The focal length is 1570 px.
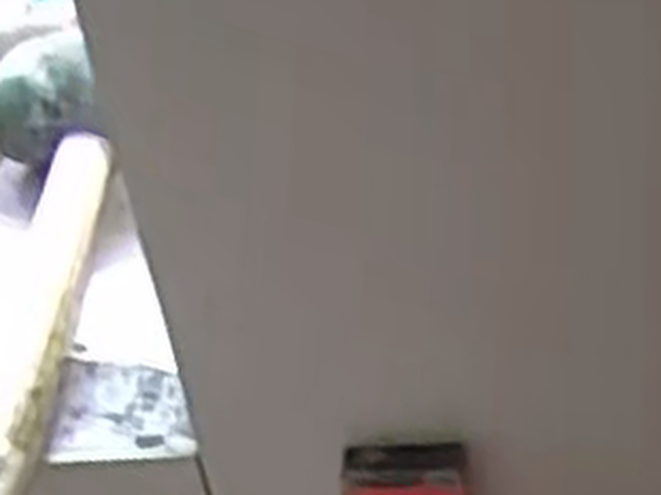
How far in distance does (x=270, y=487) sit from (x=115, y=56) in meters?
0.208

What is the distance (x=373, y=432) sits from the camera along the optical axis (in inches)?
24.17

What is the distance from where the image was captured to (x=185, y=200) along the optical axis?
55.3cm

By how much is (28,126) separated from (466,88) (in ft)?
0.925

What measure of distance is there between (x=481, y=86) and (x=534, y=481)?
0.188m

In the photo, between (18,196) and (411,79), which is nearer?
(411,79)

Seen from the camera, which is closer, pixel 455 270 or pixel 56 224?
pixel 455 270

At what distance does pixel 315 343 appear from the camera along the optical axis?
59.2cm

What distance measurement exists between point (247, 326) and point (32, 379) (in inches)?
4.07

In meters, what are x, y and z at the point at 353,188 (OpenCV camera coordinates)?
(0.008, -0.021, 0.557)

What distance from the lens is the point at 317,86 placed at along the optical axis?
0.525m

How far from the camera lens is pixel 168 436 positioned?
63.7 cm

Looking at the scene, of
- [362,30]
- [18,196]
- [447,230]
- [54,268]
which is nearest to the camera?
[362,30]

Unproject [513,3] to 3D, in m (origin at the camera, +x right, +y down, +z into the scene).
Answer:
(0.058, -0.078, 0.495)

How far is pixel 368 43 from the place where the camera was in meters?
0.512

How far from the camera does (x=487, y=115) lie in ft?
1.743

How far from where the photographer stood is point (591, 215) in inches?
22.24

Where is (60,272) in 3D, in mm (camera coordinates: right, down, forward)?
(-116, 11, 679)

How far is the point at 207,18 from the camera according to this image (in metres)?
0.507

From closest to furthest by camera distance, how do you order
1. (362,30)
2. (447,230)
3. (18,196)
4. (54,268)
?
(362,30), (447,230), (54,268), (18,196)

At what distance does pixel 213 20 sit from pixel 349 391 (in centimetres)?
16.7

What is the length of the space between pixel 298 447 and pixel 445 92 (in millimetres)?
170

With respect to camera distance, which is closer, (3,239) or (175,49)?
(175,49)
